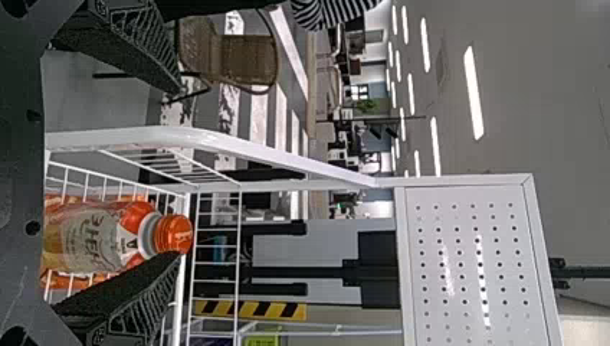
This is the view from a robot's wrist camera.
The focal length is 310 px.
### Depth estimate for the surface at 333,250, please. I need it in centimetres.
196.5 cm

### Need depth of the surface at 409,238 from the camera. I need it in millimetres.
446 mm

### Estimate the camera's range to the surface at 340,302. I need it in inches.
76.9 in

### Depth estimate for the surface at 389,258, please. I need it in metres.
1.326 m

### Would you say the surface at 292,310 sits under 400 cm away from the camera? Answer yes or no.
yes

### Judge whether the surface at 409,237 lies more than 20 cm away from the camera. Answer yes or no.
yes

